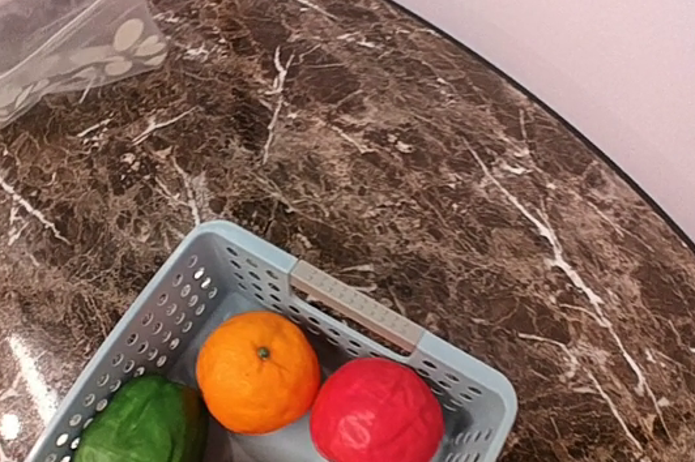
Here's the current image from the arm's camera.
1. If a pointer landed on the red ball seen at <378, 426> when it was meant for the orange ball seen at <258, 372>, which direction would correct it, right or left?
left
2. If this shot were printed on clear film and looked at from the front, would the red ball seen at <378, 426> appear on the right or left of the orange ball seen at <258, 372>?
right
